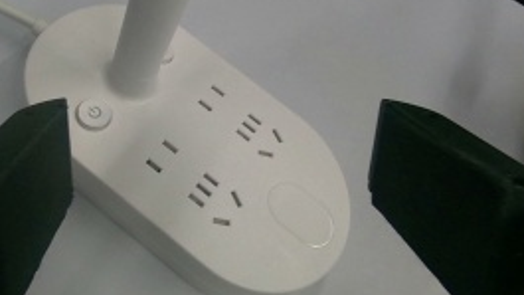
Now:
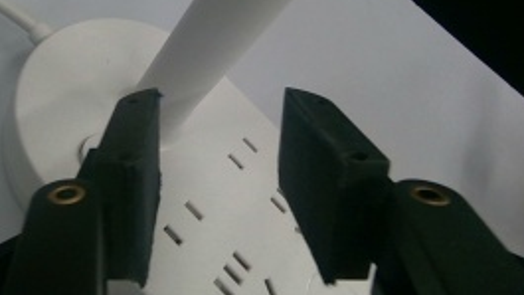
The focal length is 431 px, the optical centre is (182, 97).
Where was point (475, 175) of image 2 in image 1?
[460, 90]
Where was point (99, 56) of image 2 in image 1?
[85, 38]
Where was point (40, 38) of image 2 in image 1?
[39, 32]
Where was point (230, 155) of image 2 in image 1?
[200, 101]
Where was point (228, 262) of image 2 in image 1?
[200, 181]
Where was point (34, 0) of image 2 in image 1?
[35, 0]
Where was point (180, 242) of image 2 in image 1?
[160, 170]
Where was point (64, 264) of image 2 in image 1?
on the gripper
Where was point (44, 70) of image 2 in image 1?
[43, 56]
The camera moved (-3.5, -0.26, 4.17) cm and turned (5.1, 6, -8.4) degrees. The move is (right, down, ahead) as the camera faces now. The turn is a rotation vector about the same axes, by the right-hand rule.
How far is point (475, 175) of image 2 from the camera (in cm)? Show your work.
Same point in image 1: (460, 90)
Lens distortion: small
Corrected for the turn = (460, 90) rotated by (-5.1, -6, 8.4) degrees = (397, 163)
Disparity in x = 397 − 475 = -78 px
Pixels from centre = 397 − 182 = 215 px
Depth = (focal length × move right − pixels from centre × move ahead) / disparity = (431 × (-3.5) − 215 × 4.17) / (-78) = (-1508.5 − 896.55) / (-78) = -2405.05 / (-78) = 30.8 cm
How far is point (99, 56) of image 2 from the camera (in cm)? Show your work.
Same point in image 1: (85, 38)
Lens distortion: small
Corrected for the turn = (85, 38) rotated by (-5.1, -6, 8.4) degrees = (45, 58)
Disparity in x = 45 − 99 = -54 px
Pixels from centre = 45 − 182 = -137 px
Depth = (focal length × move right − pixels from centre × move ahead) / disparity = (431 × (-3.5) − (-137) × 4.17) / (-54) = (-1508.5 − (-571.29)) / (-54) = -937.21 / (-54) = 17.4 cm
